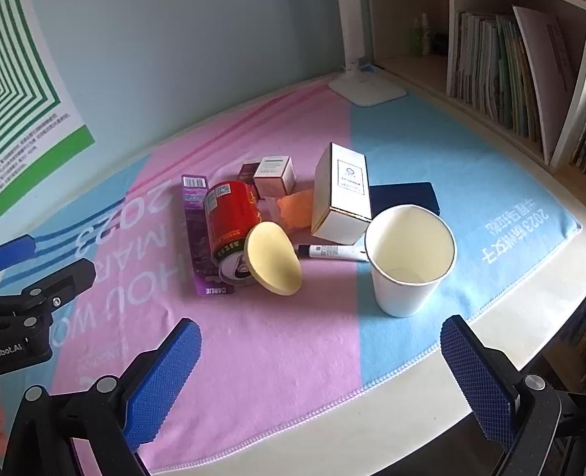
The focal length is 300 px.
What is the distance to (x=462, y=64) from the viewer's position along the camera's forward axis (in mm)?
431

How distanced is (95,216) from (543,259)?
0.712 meters

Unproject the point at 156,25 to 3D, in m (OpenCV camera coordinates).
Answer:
(-0.287, -0.424, 0.447)

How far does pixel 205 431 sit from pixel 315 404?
0.362 ft

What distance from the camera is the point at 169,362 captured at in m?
0.090

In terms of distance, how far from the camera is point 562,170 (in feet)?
1.109

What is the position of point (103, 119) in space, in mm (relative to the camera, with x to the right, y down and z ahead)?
(-425, -258, 531)

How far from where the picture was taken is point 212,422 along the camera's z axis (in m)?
0.239

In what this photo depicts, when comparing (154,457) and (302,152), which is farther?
(302,152)

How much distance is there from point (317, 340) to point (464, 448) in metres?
0.872

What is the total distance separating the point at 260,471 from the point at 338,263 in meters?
0.226

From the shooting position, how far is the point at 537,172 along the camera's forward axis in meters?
0.333

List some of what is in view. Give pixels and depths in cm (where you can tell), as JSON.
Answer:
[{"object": "white paper cup", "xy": [409, 256], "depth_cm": 25.9}, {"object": "white carton", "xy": [342, 196], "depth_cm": 29.6}, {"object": "white desk lamp", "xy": [355, 41], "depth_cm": 50.5}, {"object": "dark blue box", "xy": [406, 198]}, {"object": "small tube", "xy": [334, 252], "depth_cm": 31.7}, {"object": "red can", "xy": [232, 222], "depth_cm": 29.9}]

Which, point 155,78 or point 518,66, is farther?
point 155,78

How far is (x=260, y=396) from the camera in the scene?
24.9 cm

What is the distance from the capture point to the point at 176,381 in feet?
0.307

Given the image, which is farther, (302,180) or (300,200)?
(302,180)

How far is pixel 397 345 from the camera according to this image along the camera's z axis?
0.251 m
